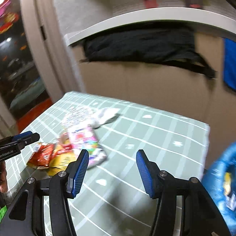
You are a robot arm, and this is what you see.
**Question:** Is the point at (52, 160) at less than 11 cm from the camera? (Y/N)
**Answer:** N

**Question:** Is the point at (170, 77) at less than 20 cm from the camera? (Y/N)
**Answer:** N

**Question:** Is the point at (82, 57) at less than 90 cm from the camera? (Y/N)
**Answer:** Y

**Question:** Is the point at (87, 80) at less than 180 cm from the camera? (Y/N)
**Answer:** Y

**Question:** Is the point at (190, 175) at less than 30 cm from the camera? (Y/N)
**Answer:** Y

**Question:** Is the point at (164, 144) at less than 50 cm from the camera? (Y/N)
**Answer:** Y

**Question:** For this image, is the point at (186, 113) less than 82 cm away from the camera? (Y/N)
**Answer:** Y

